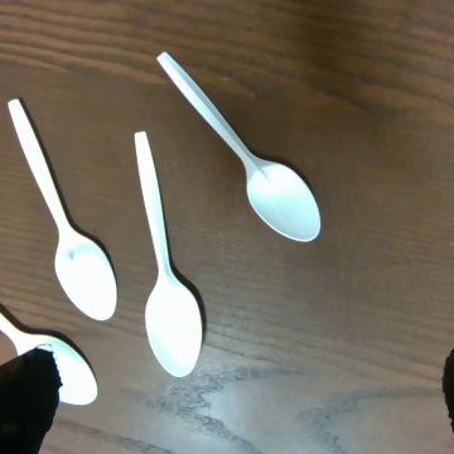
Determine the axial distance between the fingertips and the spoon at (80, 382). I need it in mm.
135 millimetres
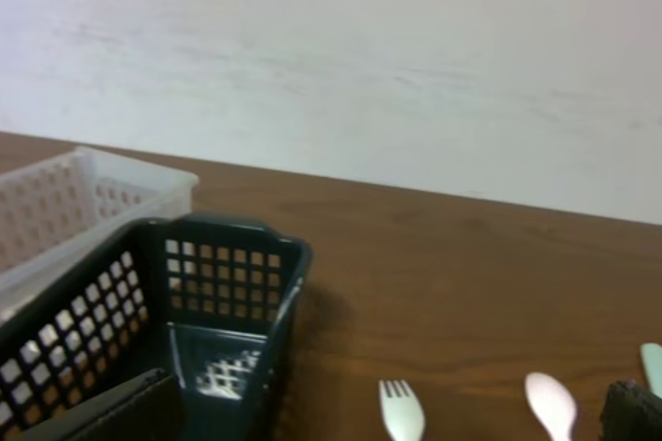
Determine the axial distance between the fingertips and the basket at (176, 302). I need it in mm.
207 millimetres
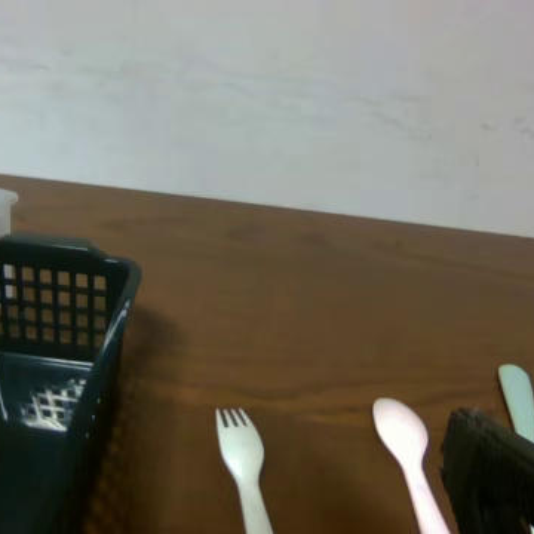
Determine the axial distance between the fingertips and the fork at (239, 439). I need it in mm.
148 millimetres
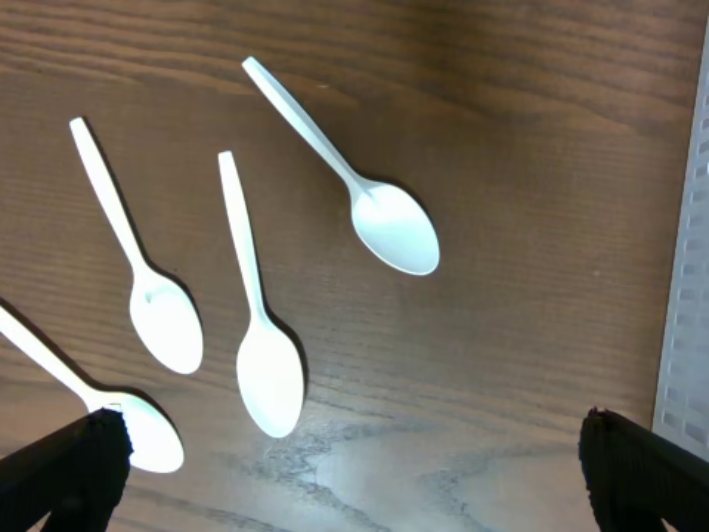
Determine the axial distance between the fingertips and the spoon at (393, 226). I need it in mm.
185 millimetres
